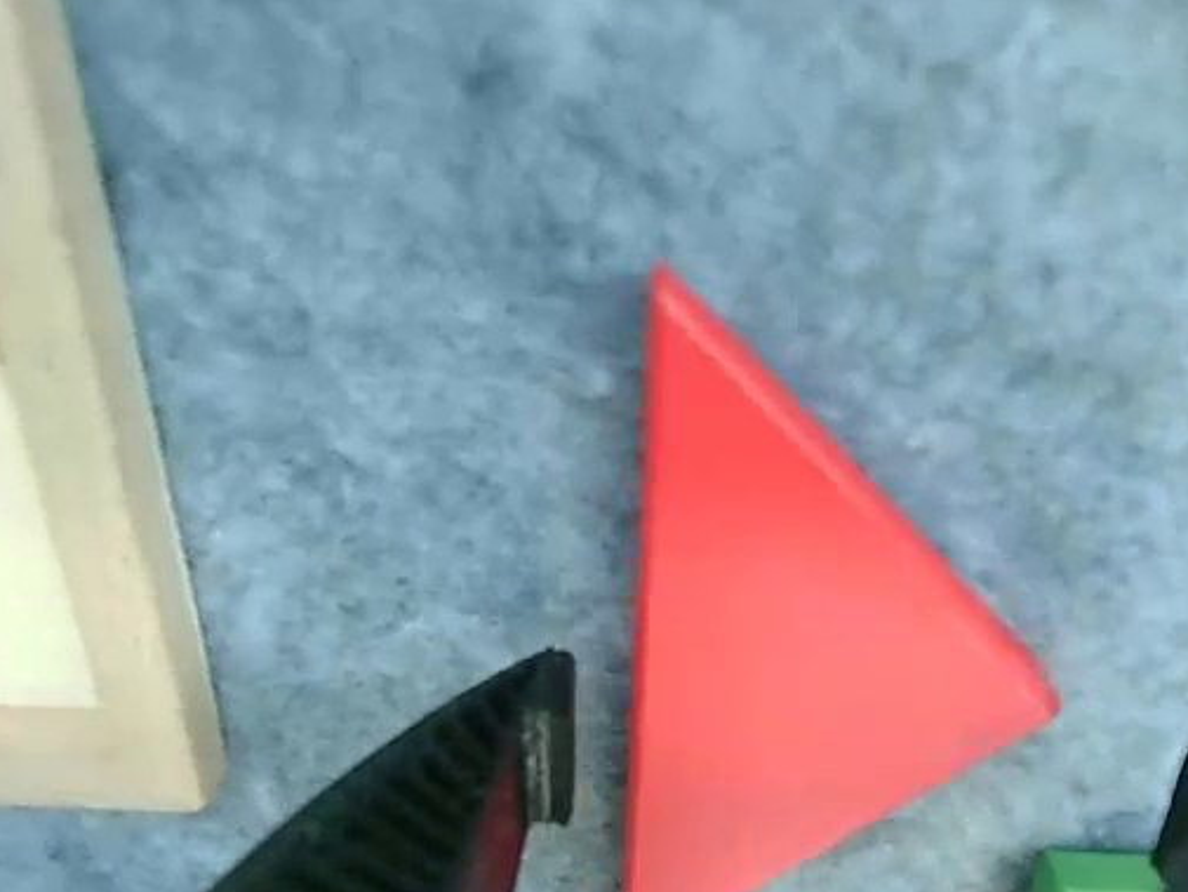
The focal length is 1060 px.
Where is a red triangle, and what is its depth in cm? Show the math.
Location: (824, 676)
Endpoints: (639, 611), (1008, 628)
Span in the image = √((1008 − 639)² + (628 − 611)²) = 369 px
Real span ≈ 3.9 cm
Depth = focal length × real span ÷ span in the image = 1060 × 3.9 ÷ 369 = 11.2 cm
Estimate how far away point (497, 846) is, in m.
0.100
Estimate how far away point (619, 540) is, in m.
0.117
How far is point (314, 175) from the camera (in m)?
0.099
